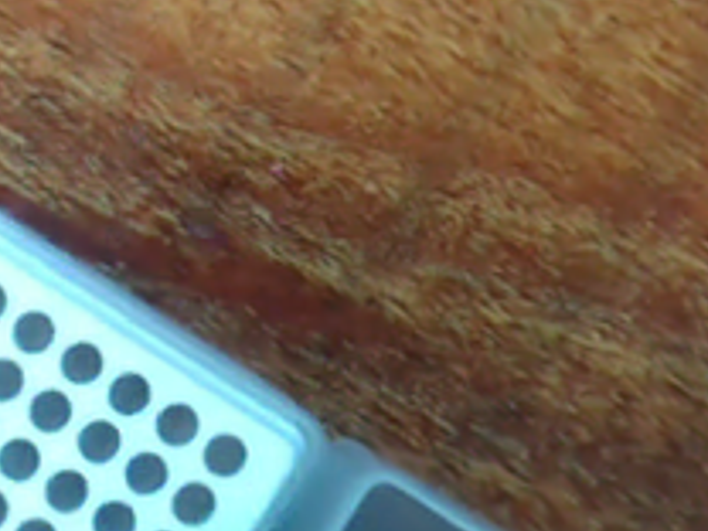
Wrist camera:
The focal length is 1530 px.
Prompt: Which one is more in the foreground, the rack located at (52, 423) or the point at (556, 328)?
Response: rack located at (52, 423)

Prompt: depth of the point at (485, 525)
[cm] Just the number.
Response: 31.8

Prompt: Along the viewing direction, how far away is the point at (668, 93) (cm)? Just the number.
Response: 34.8

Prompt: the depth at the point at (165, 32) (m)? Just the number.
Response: 0.334

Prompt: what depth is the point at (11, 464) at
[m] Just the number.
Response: 0.279

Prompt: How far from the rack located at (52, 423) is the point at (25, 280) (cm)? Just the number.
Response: 2.7

